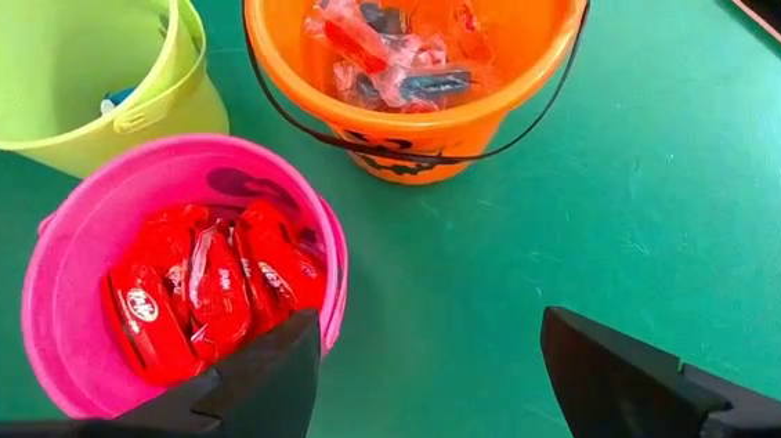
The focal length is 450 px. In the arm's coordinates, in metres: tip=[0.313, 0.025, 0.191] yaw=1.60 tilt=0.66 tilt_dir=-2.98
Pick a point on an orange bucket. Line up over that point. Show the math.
Orange bucket: pixel (460, 129)
Spot straight below the gripper: (443, 365)
Gap right in the image ≈ 0.011 m
Gap up in the image ≈ 0.099 m
Image right, in the arm's axes = (cos(yaw), sin(yaw)) = (cos(1.60), sin(1.60)) = (-0.029, 1.000)
Image up, in the arm's axes = (-sin(yaw), cos(yaw)) = (-1.000, -0.029)
Move = gap right × image right + gap up × image up = 0.011 × (-0.029, 1.000) + 0.099 × (-1.000, -0.029) = (-0.099, 0.008) m
Target = tip + move = (0.313, 0.025) + (-0.099, 0.008) = (0.214, 0.033) m
Distance to move = √((-0.099)² + 0.008²) = 0.099 m
Lined up before moving (within 0.02 m)? 0.099 ≥ 0.02, so no
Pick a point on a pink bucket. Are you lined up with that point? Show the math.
Pink bucket: pixel (212, 170)
Spot straight below the gripper: (443, 365)
Gap right in the image ≈ -0.125 m
Gap up in the image ≈ 0.101 m
Image right, in the arm's axes = (cos(yaw), sin(yaw)) = (cos(1.60), sin(1.60)) = (-0.029, 1.000)
Image up, in the arm's axes = (-sin(yaw), cos(yaw)) = (-1.000, -0.029)
Move = gap right × image right + gap up × image up = -0.125 × (-0.029, 1.000) + 0.101 × (-1.000, -0.029) = (-0.097, -0.128) m
Target = tip + move = (0.313, 0.025) + (-0.097, -0.128) = (0.216, -0.103) m
Distance to move = √((-0.097)² + (-0.128)²) = 0.161 m
Lined up (within 0.02 m)? 0.161 ≥ 0.02, so no
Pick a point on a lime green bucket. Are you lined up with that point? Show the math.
Lime green bucket: pixel (43, 54)
Spot straight below the gripper: (443, 365)
Gap right in the image ≈ -0.273 m
Gap up in the image ≈ 0.206 m
Image right, in the arm's axes = (cos(yaw), sin(yaw)) = (cos(1.60), sin(1.60)) = (-0.029, 1.000)
Image up, in the arm's axes = (-sin(yaw), cos(yaw)) = (-1.000, -0.029)
Move = gap right × image right + gap up × image up = -0.273 × (-0.029, 1.000) + 0.206 × (-1.000, -0.029) = (-0.198, -0.279) m
Target = tip + move = (0.313, 0.025) + (-0.198, -0.279) = (0.115, -0.254) m
Distance to move = √((-0.198)² + (-0.279)²) = 0.342 m
Lined up (within 0.02 m)? 0.342 ≥ 0.02, so no
